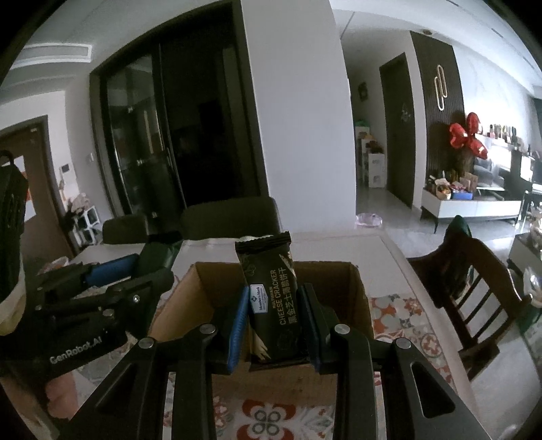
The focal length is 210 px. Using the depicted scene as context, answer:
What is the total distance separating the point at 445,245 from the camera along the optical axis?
0.46m

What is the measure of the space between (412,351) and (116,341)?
0.427ft

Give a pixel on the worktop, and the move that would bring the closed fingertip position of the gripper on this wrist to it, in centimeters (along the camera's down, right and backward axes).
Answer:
[390,250], offset (1.1, 31.0, -37.1)

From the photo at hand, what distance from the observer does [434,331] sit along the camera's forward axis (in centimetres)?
26.1

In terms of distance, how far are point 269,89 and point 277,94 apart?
6.0 cm

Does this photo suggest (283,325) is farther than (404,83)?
No

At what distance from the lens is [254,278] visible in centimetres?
12.5

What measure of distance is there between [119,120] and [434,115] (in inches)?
124.90

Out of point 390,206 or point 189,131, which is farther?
point 390,206

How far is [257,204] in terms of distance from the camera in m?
0.70

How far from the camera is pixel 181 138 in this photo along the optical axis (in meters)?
1.39

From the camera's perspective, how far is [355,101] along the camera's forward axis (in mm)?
3339

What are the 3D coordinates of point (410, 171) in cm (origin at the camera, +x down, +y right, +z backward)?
(-80.6, 178.7, -223.3)

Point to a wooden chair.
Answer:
(474, 291)

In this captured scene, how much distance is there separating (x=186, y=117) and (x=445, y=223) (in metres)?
2.71

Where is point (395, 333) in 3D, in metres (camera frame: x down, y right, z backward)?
(0.175, 0.212, -0.289)

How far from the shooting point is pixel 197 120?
133.4cm

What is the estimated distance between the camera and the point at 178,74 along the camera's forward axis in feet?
3.72

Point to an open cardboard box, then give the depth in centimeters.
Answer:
(359,305), 21.1 centimeters

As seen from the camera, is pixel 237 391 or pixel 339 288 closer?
pixel 237 391
